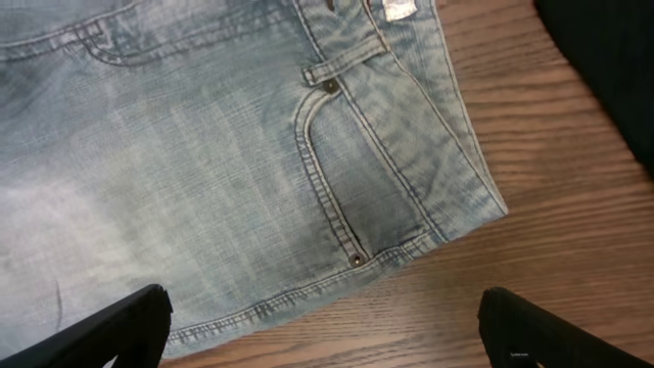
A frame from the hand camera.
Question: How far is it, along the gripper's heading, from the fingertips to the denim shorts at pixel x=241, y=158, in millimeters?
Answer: 143 mm

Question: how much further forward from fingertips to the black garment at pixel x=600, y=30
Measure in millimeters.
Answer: 131 mm

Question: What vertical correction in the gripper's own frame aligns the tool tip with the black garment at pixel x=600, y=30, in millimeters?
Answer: 72 mm up

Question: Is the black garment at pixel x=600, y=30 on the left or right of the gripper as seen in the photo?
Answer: right

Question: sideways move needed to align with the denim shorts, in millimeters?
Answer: 58 mm to the left

